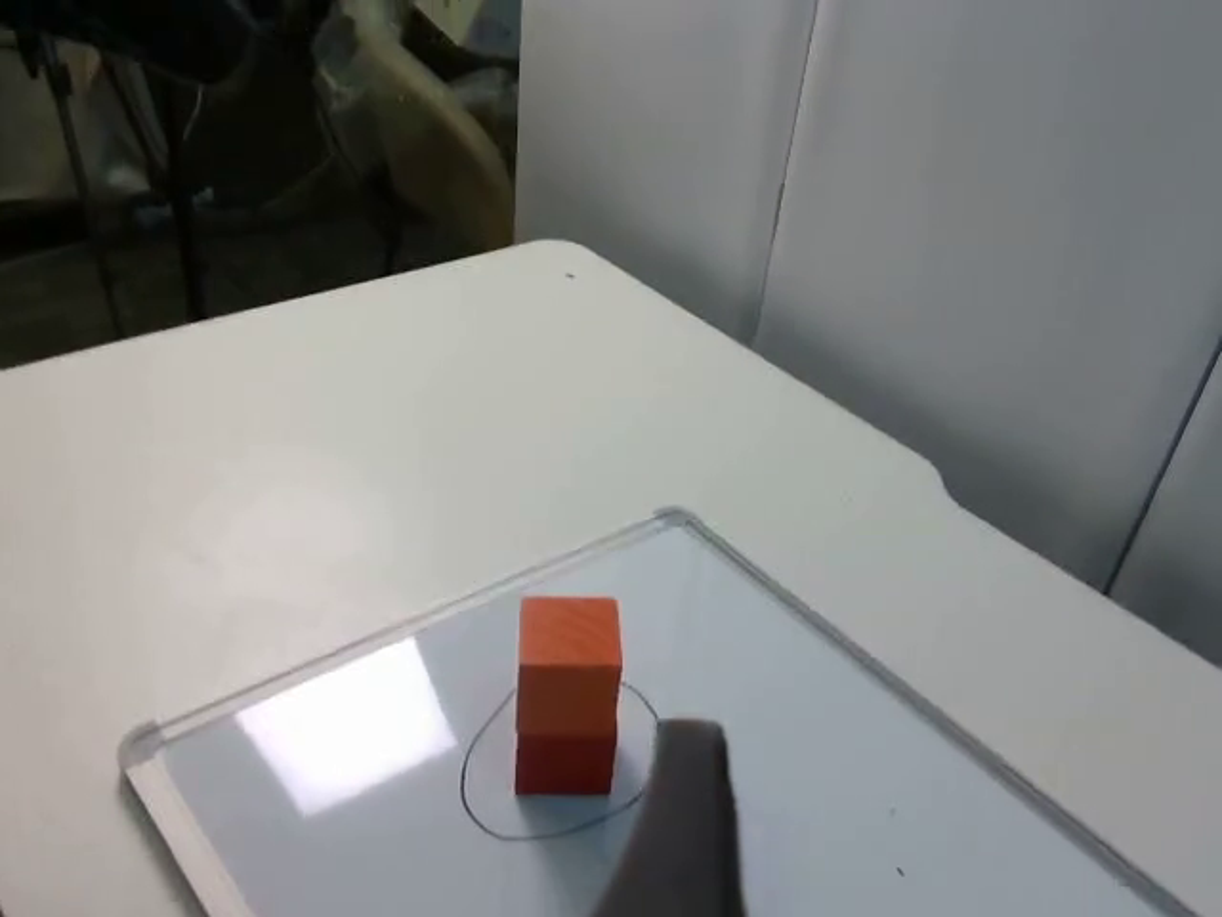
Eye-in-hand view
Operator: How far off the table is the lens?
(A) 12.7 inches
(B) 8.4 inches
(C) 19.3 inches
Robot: C
